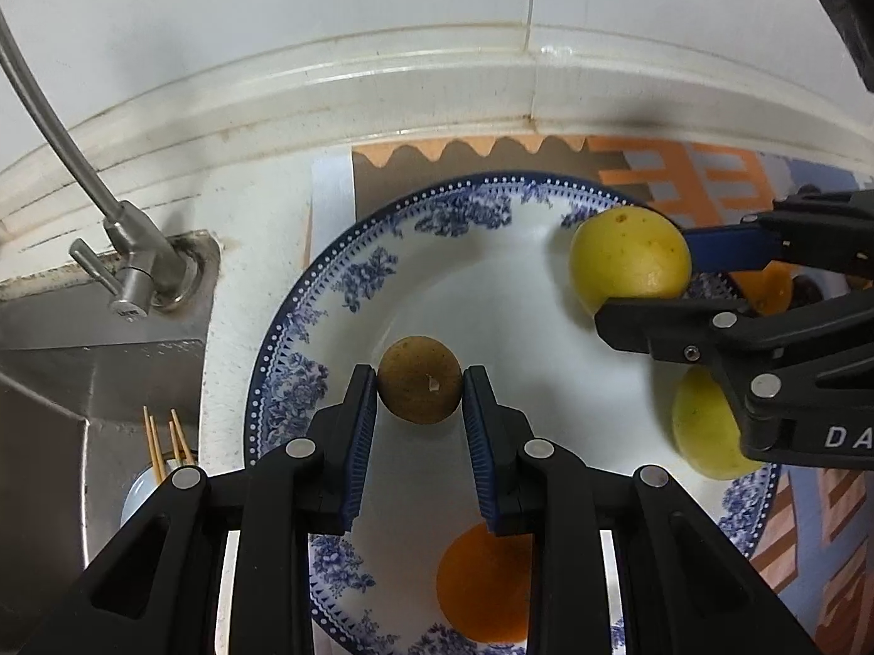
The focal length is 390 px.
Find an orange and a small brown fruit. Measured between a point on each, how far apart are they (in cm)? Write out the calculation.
Orange: pixel (483, 583), depth ≈ 7.5 cm
Small brown fruit: pixel (420, 388), depth ≈ 10.7 cm
Offset in the image plane ≈ 4.9 cm
Depth offset = 10.7 - 7.5 = 3.2 cm
Straight-line distance = sqrt(offset in the image plane^2 + depth offset^2) = sqrt(4.9^2 + 3.2^2) = 5.9 cm
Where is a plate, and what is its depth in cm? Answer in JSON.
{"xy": [323, 304], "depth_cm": 14.6}
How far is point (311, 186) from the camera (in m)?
0.197
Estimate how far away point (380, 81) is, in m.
0.191
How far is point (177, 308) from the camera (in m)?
0.180
